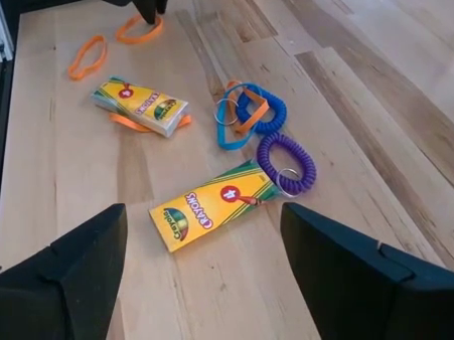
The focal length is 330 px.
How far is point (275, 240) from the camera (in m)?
0.240
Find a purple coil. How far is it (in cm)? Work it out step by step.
Location: (295, 187)
Edges: (262, 139), (310, 187)
Size in pixels = sqrt((310 - 262)**2 + (187 - 139)**2) = 68 px
Actual size ~ 5.8 cm
Distance from the camera = focal length * actual size / size in pixels = 330 * 5.8 / 68 = 28.1 cm
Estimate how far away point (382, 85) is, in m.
0.319
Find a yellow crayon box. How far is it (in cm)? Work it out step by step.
Location: (209, 205)
Edges: (159, 231), (266, 175)
Size in pixels = sqrt((266 - 159)**2 + (231 - 175)**2) = 121 px
Actual size ~ 9.5 cm
Distance from the camera = focal length * actual size / size in pixels = 330 * 9.5 / 121 = 25.9 cm
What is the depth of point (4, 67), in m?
0.399
